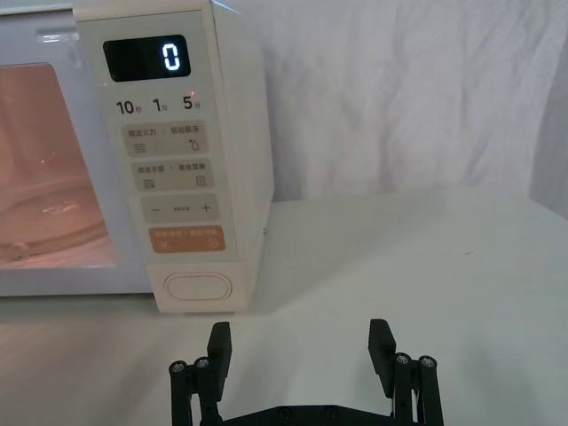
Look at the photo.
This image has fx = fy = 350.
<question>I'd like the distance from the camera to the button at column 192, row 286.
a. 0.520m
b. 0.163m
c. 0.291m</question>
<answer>c.</answer>
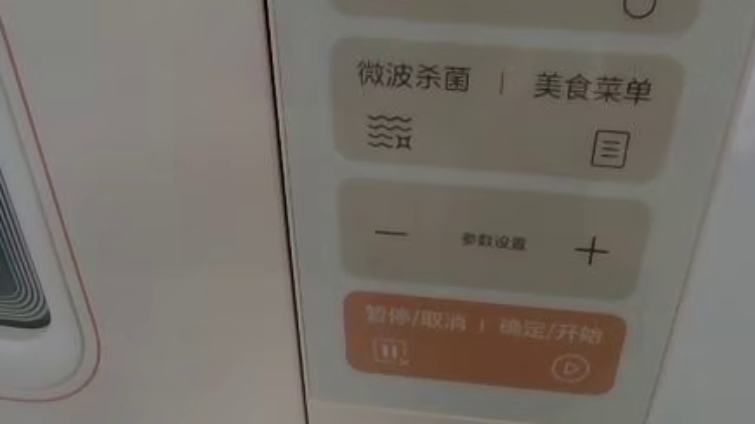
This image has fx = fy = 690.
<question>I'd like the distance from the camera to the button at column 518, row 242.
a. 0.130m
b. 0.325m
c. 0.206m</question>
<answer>a.</answer>
